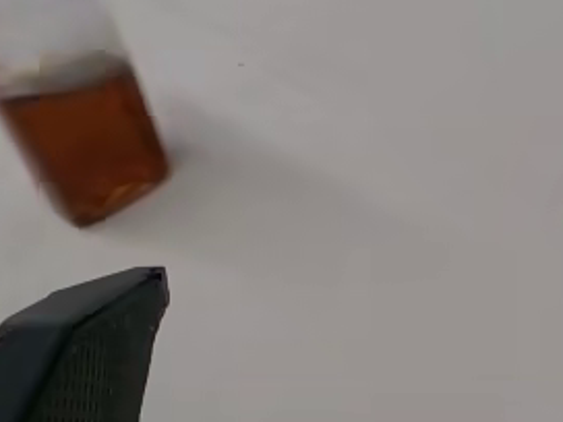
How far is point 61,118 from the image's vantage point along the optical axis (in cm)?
33.8

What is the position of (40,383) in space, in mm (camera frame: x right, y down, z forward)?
(-20, 14, 69)

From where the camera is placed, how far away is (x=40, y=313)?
82 mm

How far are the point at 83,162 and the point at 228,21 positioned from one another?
0.16 meters

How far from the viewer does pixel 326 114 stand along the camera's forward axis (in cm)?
38.0

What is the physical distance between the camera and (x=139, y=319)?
0.10 metres

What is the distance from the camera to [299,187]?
0.34 meters

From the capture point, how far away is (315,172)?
349mm

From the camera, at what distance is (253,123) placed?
15.35 inches

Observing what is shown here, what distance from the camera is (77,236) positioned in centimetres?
36.0

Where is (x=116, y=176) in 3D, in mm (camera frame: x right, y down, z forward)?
(-69, -14, 360)

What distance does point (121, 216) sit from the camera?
36.3 centimetres

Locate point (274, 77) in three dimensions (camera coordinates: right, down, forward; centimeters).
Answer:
(-0.2, -6.7, 41.6)
